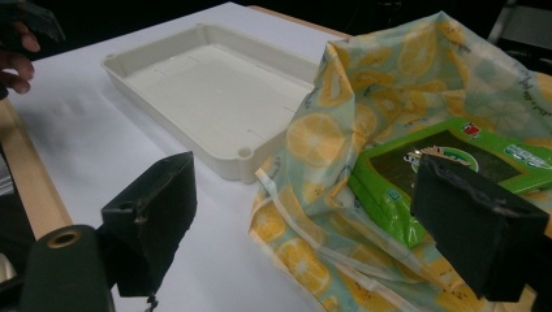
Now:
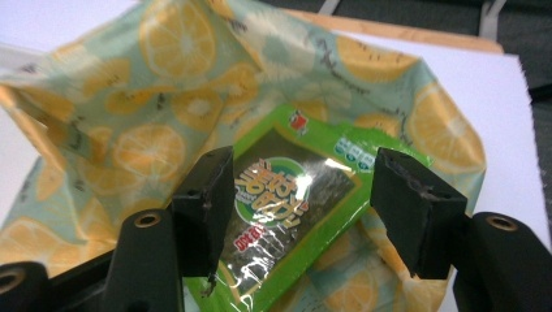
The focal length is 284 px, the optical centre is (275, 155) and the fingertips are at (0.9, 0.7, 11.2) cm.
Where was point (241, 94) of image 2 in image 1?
[412, 109]
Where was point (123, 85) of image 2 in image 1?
[377, 65]
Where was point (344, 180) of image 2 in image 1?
[511, 169]
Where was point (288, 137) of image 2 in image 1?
[460, 137]
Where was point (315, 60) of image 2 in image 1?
[515, 81]
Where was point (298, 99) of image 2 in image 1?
[476, 114]
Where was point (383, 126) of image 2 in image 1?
out of view
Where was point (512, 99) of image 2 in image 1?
out of view
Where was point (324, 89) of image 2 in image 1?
[505, 109]
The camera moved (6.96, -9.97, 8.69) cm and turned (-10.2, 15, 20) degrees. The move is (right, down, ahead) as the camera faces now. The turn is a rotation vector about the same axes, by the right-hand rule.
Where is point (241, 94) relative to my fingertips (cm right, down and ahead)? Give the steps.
Same point in image 1: (412, 109)
Lens distortion: small
With the camera's turn undone = (412, 109) rotated by (10.2, -15, -20) degrees = (304, 30)
Shift in y = 30 - 94 = -64 px
Pixels from centre = 30 - 155 = -125 px
Depth = (focal length * move down - pixels from centre * move ahead) / shift = (284 * (-9.97) - (-125) * 8.69) / (-64) = (-2831.48 - (-1086.25)) / (-64) = -1745.23 / (-64) = 27.3 cm
Right of the camera = (x - centre x) * depth / focal length = (241 - 275) * 27.3 / 284 = -3.3 cm
Down from the camera = (y - centre y) * depth / focal length = (94 - 155) * 27.3 / 284 = -5.9 cm
Offset = (right, down, depth) - fingertips = (-3.3, -5.9, 27.3) - (0.9, 0.7, 11.2) = (-4.2, -6.6, 16.1) cm
If I closed now, would that point be between the fingertips? no
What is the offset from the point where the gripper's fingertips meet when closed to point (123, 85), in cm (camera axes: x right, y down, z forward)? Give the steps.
Same point in image 1: (377, 65)
Lens distortion: small
With the camera's turn undone = (377, 65) rotated by (10.2, -15, -20) degrees = (258, -7)
Shift in x = 258 - 123 = 135 px
Pixels from centre = 258 - 275 = -17 px
Depth = (focal length * move right - pixels from centre * move ahead) / shift = (284 * 6.96 - (-17) * 8.69) / 135 = (1976.64 - (-147.73)) / 135 = 2124.37 / 135 = 15.7 cm
Right of the camera ~ -8.5 cm
Down from the camera ~ -4.0 cm
Offset = (right, down, depth) - fingertips = (-8.5, -4.0, 15.7) - (0.9, 0.7, 11.2) = (-9.4, -4.7, 4.5) cm
If I closed now, would that point be between the fingertips? no
